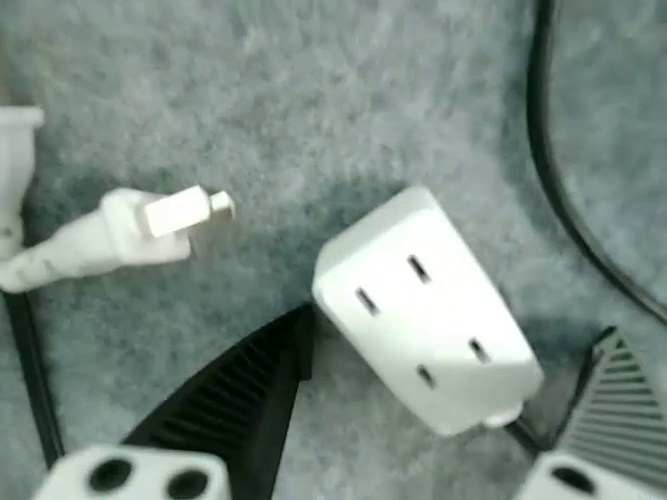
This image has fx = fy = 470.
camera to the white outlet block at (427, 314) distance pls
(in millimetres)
Approximately 89 mm.
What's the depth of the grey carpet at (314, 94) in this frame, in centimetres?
Roughly 9.4 cm.
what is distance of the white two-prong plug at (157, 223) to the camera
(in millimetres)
Roughly 94 mm from the viewpoint.
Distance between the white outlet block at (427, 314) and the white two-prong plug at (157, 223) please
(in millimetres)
roughly 56 mm
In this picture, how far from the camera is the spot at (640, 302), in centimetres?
About 10.2 cm from the camera.
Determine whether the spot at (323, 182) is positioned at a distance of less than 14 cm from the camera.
Yes
